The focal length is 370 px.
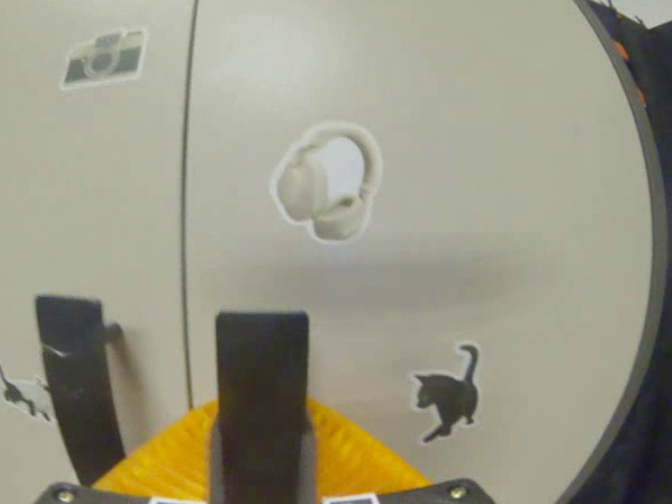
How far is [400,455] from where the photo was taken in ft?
0.532

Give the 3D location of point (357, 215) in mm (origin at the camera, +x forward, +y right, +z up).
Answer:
(154, 9, 17)

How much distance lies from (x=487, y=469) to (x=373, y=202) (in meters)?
0.188

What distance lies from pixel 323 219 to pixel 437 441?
141 mm

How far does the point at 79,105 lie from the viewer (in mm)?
135

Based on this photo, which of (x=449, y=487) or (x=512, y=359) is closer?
(x=449, y=487)

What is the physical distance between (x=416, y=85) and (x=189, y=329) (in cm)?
16.5

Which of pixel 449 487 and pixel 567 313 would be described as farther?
pixel 567 313

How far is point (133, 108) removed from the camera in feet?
0.459

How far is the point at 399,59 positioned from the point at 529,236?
0.115m

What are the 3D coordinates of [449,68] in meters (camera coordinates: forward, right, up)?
(0.158, 0.062, 0.103)

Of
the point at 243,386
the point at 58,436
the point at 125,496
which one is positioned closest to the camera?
the point at 125,496

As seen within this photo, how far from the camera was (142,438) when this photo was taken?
0.145 metres

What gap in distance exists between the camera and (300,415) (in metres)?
0.117

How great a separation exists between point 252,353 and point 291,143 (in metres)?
0.099

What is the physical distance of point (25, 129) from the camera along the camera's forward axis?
131mm

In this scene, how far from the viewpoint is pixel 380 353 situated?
157 mm

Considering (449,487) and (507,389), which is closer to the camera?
(449,487)

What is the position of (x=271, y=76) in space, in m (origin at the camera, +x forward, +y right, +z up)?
(0.148, -0.026, 0.091)

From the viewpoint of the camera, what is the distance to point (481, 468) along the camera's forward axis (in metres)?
0.169

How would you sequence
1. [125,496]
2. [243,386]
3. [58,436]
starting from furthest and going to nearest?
[58,436] → [243,386] → [125,496]

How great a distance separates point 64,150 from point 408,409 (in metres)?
0.222

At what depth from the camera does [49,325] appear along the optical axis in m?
0.103
